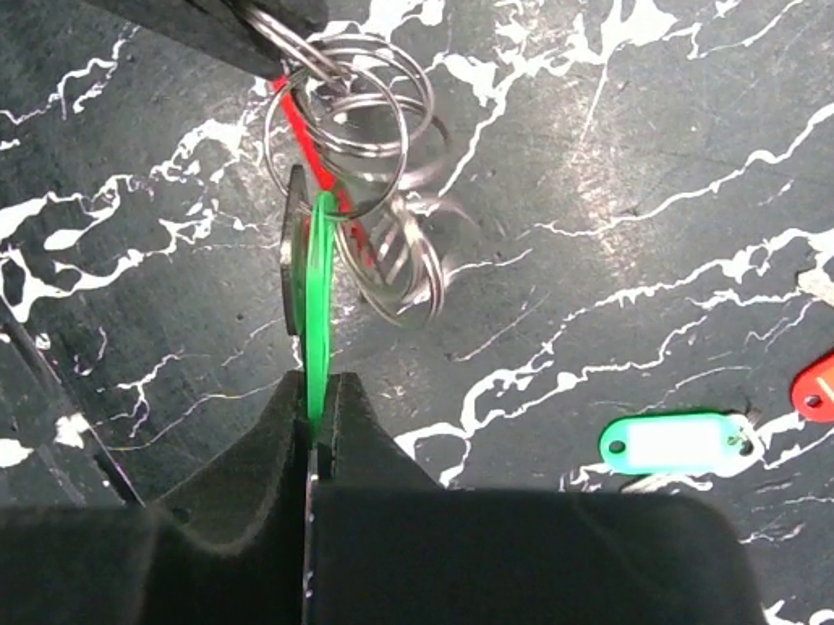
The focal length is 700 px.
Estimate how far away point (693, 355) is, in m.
0.247
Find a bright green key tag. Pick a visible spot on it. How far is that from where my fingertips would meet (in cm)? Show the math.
Where the fingertips would meet: pixel (322, 386), depth ≈ 14.9 cm
Bright green key tag: pixel (689, 442), depth ≈ 25.3 cm
Ahead = object depth − fingertip depth = 25.3 − 14.9 = 10.4 cm
Right of the fingertips ≈ 12.7 cm
Down from the fingertips ≈ 3.3 cm
Distance = √(ahead² + right² + down²) = √(10.4² + 12.7² + 3.3²) = 16.7 cm
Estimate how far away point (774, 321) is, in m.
0.241
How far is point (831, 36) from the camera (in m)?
0.210
